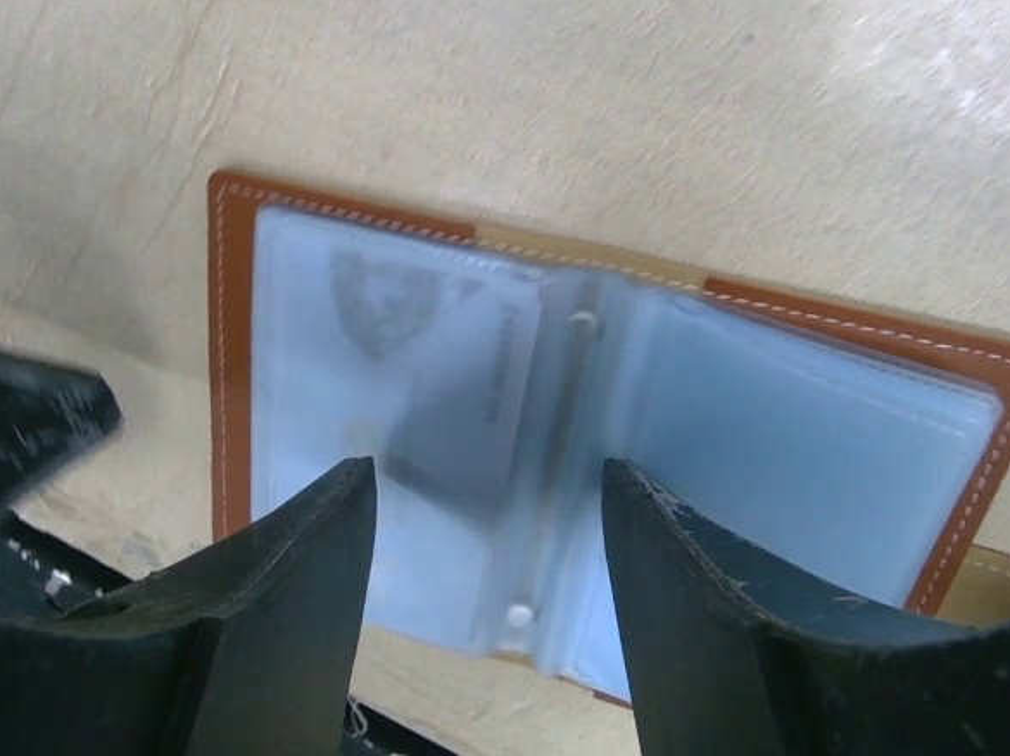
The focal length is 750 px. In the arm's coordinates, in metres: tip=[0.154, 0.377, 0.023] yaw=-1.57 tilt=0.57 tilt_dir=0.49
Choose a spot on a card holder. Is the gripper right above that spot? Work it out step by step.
Card holder: at (458, 358)
Spot straight below the gripper: (498, 465)
Offset right in the image ≈ -0.009 m
Offset up in the image ≈ 0.024 m
Image right, in the arm's axes = (cos(yaw), sin(yaw)) = (cos(-1.57), sin(-1.57)) = (0.001, -1.000)
Image up, in the arm's axes = (-sin(yaw), cos(yaw)) = (1.000, 0.001)
Move = offset right · image right + offset up · image up = -0.009 · (0.001, -1.000) + 0.024 · (1.000, 0.001) = (0.024, 0.009) m
Target = tip + move = (0.154, 0.377) + (0.024, 0.009) = (0.178, 0.386) m
Length of the move = √(0.024² + 0.009²) = 0.026 m
Lined up (within 0.02 m)? 0.026 ≥ 0.02, so no
